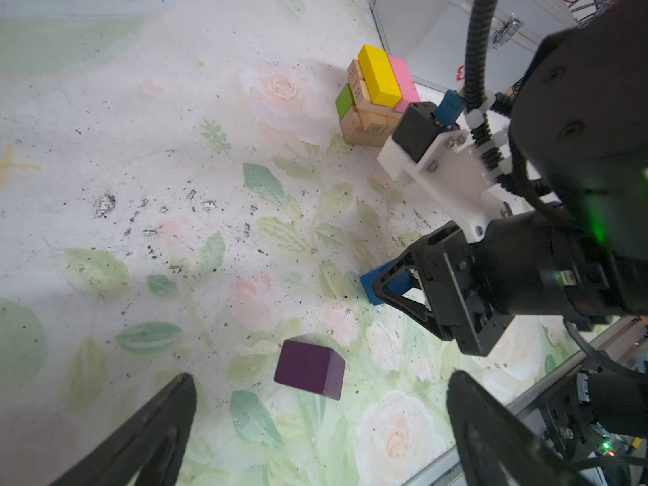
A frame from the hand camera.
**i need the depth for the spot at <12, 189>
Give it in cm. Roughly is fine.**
18 cm

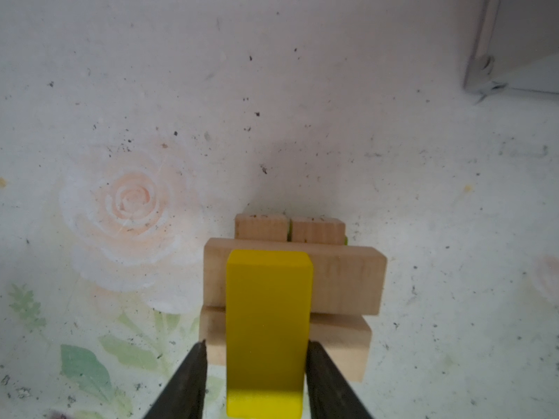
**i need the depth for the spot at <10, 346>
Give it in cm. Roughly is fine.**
15 cm

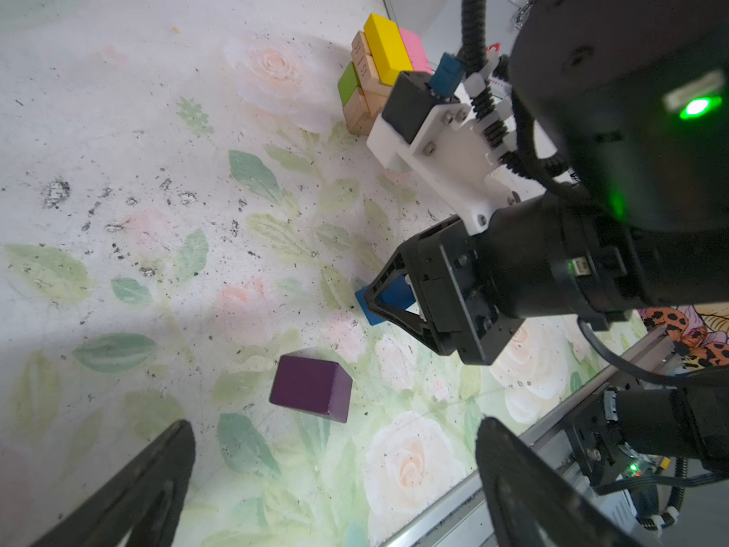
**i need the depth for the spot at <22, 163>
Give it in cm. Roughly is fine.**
16 cm

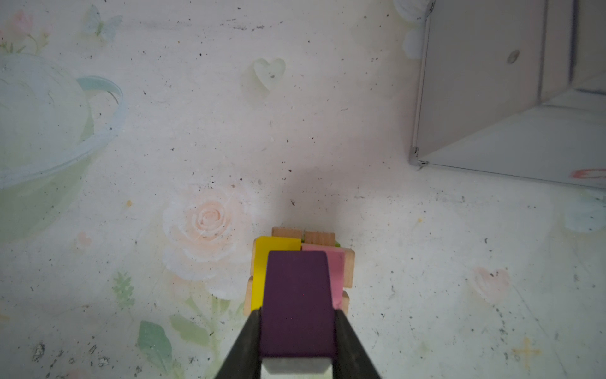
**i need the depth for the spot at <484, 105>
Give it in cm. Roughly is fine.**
13 cm

